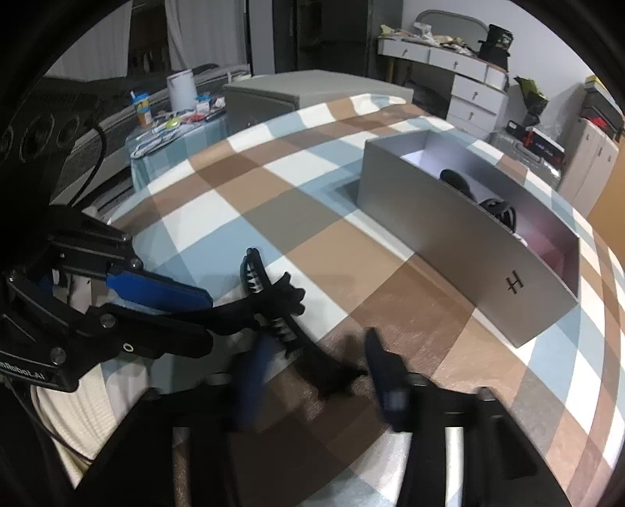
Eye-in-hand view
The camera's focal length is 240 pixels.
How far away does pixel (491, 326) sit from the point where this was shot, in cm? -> About 13.6 centimetres.
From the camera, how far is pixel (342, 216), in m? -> About 0.199 metres.
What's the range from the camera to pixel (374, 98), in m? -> About 0.399 metres.
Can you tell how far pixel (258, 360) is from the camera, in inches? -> About 3.5 inches.
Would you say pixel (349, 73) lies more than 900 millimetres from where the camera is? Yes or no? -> Yes.
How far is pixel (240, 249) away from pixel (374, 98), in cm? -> About 44.4 centimetres.
